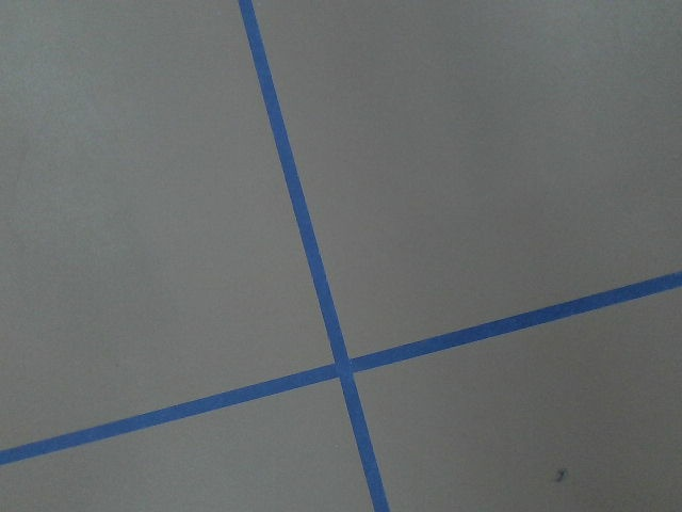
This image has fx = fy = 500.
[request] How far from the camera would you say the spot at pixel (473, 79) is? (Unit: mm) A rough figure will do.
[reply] 351
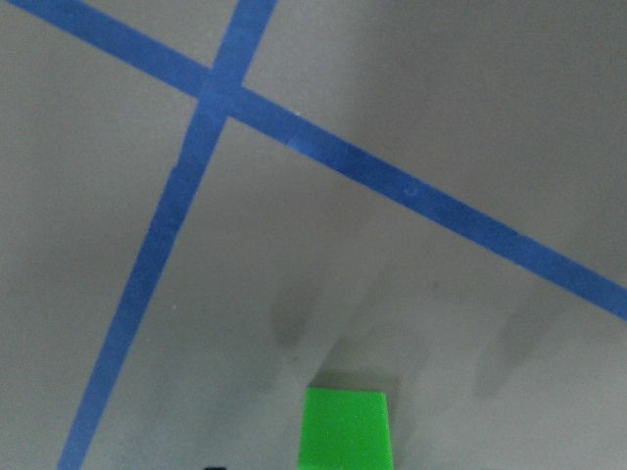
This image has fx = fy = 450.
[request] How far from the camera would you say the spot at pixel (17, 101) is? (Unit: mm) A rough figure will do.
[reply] 147
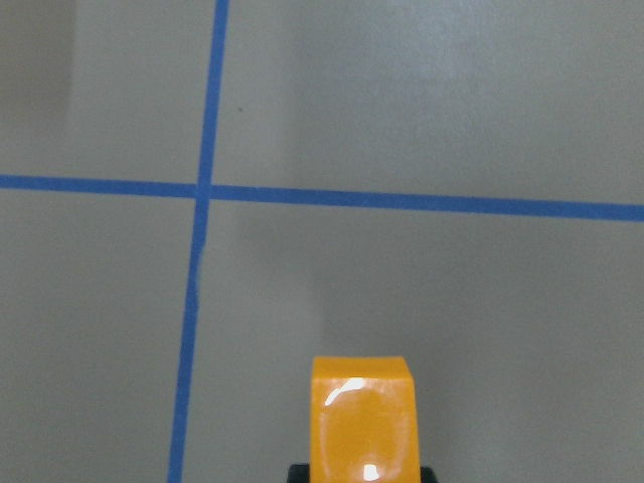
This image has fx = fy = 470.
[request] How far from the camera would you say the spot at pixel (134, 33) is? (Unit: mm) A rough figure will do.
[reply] 330
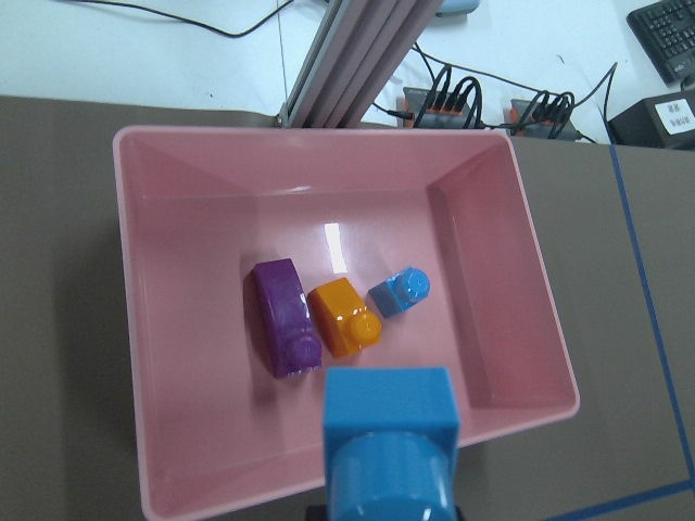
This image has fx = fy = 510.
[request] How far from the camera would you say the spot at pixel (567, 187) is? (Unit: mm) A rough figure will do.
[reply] 602
